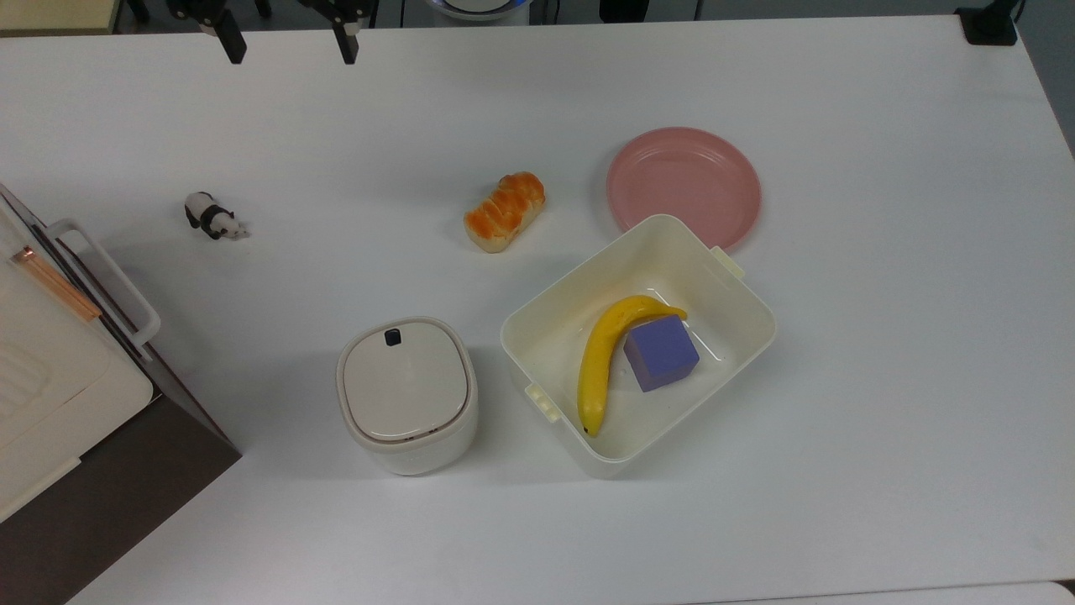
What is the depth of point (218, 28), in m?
0.562
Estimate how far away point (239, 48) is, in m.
0.592
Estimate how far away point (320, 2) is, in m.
0.532
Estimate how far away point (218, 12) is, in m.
0.548
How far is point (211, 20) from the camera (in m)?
0.555
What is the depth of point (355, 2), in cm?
53.2
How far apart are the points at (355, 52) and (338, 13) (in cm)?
3.9
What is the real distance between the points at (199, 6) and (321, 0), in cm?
9.8
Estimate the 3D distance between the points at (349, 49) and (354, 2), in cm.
5.0
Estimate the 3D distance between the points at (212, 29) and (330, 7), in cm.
10.3
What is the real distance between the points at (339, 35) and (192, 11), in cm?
10.9
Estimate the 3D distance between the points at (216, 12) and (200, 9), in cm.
1.6
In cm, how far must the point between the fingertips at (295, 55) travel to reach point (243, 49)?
4.2
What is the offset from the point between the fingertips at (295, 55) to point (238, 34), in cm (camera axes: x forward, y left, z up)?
-0.7, 4.3, 1.4
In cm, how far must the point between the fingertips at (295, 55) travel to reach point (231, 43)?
4.7
